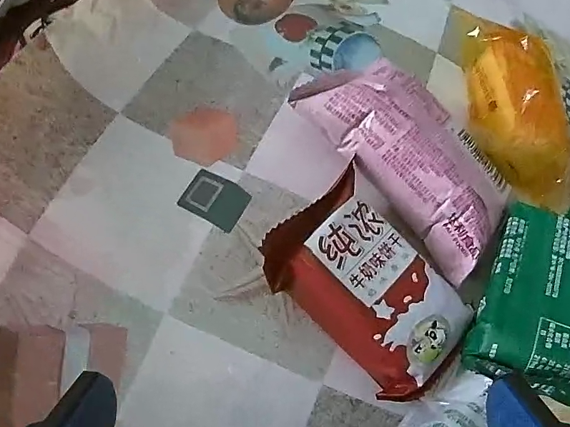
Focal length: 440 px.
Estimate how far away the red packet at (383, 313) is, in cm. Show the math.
Physical span ≈ 7.2 cm
Edges: (299, 212), (435, 375)
Span in the image = √((435 − 299)² + (375 − 212)²) = 212 px
Distance from the camera = focal length × physical span ÷ span in the image = 440 × 7.2 ÷ 212 = 14.9 cm
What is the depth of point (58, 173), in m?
0.154
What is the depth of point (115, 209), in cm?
16.0
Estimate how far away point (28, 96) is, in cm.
14.2
